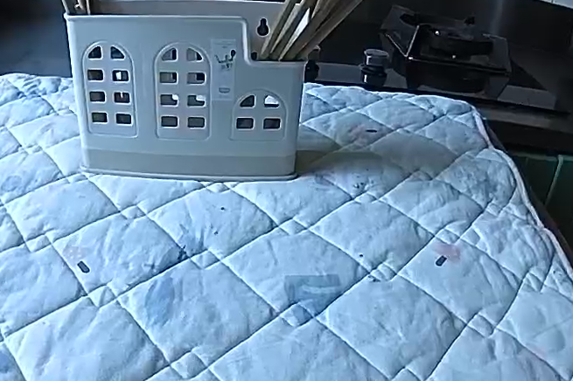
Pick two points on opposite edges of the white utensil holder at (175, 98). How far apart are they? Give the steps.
Actual size ≈ 18.7 cm
Edges: (75, 90), (302, 90)
Size in pixels = 302 - 75 = 227 px
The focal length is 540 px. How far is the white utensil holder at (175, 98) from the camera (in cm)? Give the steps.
Depth = focal length · actual size / size in pixels = 540 · 18.7 / 227 = 44.5 cm
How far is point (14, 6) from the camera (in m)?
1.091
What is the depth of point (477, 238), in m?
0.399
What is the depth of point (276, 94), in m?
0.420
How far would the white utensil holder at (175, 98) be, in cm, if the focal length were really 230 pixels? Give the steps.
Depth = focal length · actual size / size in pixels = 230 · 18.7 / 227 = 18.9 cm
